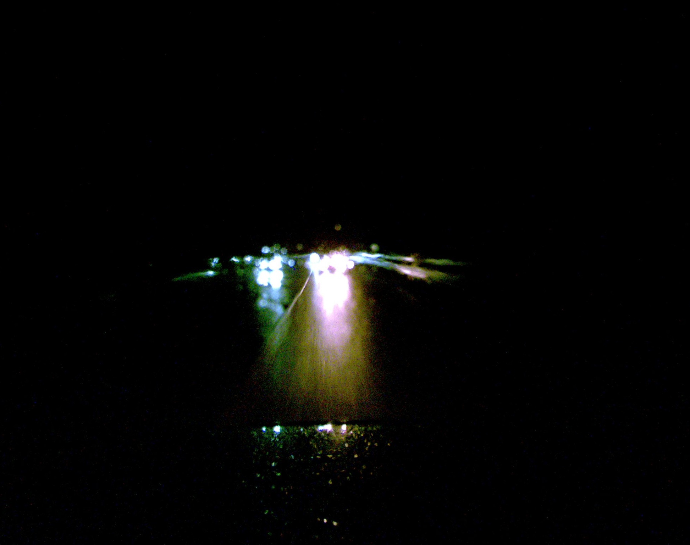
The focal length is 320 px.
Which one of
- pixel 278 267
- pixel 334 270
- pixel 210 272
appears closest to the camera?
pixel 334 270

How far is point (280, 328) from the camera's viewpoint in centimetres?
748

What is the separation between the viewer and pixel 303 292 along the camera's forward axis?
46.5ft

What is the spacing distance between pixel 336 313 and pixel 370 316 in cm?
104

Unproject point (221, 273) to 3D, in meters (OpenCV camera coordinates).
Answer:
(-12.75, 0.15, 32.59)

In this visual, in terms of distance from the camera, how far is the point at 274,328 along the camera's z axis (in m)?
7.52

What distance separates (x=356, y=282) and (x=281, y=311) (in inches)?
334

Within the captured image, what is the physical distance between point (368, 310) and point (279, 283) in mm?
10197

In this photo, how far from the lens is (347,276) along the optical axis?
2192cm

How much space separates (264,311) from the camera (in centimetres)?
987

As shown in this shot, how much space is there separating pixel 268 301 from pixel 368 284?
6.44 metres

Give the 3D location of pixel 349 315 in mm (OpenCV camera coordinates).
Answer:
(125, 1176, 8879)

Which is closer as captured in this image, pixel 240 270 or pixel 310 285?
pixel 310 285

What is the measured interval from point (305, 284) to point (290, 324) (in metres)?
9.52

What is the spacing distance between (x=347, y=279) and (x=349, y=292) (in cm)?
637

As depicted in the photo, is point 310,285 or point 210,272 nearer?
point 310,285

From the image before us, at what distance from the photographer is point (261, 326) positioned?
772cm

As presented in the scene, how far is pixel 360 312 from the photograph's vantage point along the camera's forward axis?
938 centimetres

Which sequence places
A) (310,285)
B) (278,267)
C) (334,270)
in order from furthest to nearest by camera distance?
(278,267) → (334,270) → (310,285)

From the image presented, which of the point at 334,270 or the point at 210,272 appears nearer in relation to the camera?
the point at 334,270

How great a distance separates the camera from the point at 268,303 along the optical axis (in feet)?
37.9

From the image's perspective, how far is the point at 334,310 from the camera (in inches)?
383

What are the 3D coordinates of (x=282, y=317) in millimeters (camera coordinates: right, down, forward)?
(-1675, 1230, 8672)
